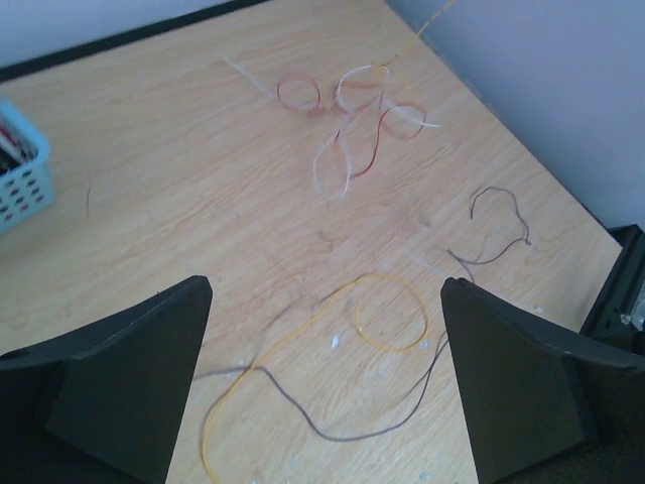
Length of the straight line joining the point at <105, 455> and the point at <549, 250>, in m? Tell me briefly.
0.679 metres or so.
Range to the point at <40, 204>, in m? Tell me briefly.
About 0.381 metres.
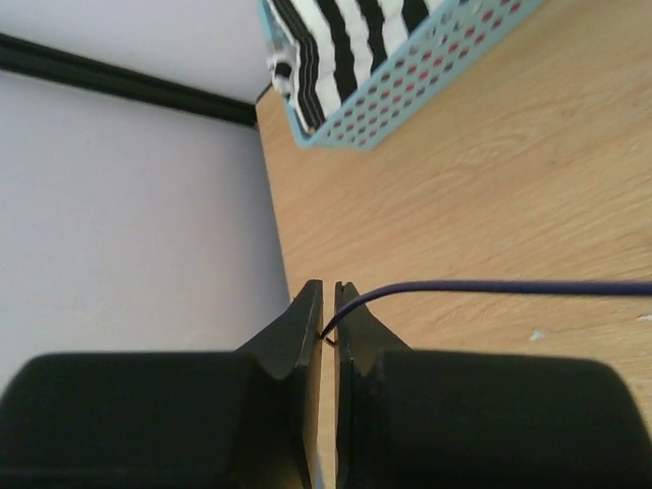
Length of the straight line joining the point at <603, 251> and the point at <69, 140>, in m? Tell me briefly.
0.530 metres or so.
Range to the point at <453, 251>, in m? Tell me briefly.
About 0.339 metres.
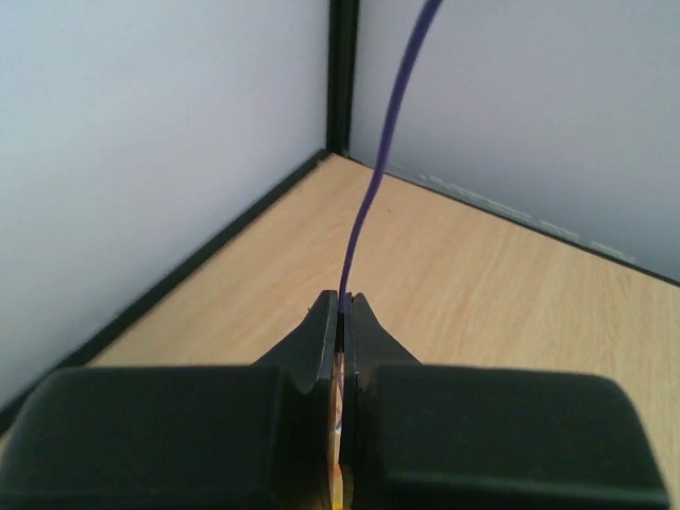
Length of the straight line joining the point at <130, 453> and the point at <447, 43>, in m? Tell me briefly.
0.529 metres or so.
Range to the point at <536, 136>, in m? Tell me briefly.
About 0.485 metres.
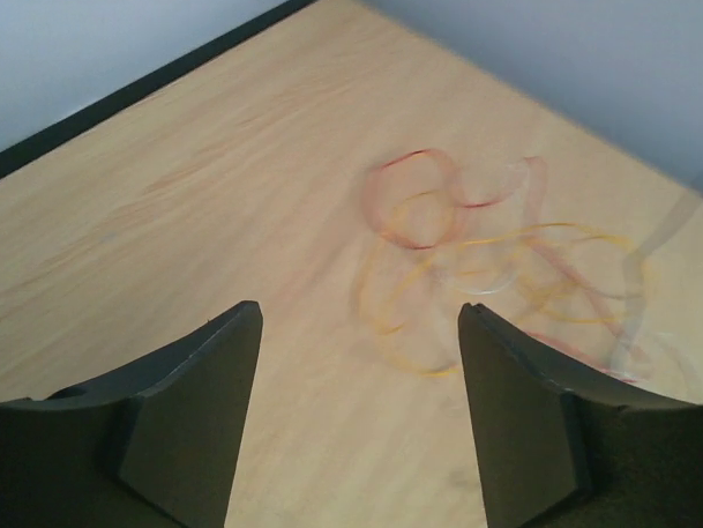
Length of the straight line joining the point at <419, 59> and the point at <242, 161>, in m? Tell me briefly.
0.275 metres or so.
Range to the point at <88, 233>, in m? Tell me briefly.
About 0.293 metres.
